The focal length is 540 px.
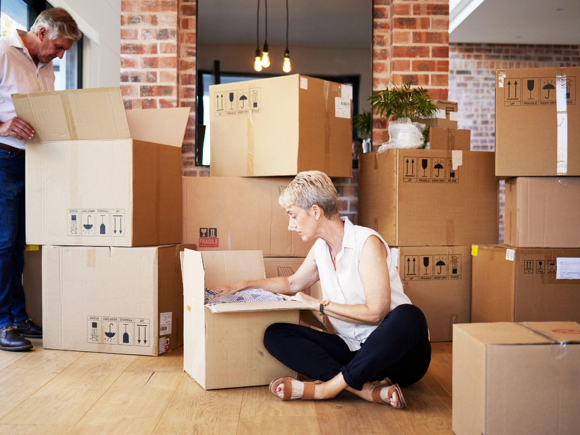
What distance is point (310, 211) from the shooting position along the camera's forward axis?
6.06 ft

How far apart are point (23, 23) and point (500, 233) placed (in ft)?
18.7

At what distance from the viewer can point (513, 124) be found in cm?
226

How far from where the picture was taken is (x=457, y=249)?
260 centimetres

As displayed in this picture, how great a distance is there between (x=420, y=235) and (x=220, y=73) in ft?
4.94

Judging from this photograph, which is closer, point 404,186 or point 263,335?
point 263,335

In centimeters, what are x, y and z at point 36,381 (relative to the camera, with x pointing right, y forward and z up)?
(-90, 191, -58)

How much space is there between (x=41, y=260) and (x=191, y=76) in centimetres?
135

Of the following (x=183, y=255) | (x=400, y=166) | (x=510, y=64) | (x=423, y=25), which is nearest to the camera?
(x=183, y=255)

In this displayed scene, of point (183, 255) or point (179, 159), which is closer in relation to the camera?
point (183, 255)

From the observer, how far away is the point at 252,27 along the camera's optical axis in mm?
3158

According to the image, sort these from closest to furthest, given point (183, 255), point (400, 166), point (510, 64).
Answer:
point (183, 255), point (400, 166), point (510, 64)

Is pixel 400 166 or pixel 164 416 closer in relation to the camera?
pixel 164 416

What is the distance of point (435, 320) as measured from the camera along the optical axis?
102 inches

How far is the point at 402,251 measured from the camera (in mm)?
2537

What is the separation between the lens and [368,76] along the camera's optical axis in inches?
125

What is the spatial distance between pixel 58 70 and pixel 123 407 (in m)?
3.72

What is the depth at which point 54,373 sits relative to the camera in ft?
6.57

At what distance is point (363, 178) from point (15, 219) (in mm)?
1711

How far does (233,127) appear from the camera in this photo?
2662 mm

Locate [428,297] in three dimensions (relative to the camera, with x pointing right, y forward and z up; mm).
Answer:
(669, 2584, -387)

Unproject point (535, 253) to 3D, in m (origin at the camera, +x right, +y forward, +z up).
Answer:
(1.04, 2.26, -0.15)

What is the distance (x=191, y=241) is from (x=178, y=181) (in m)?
0.31
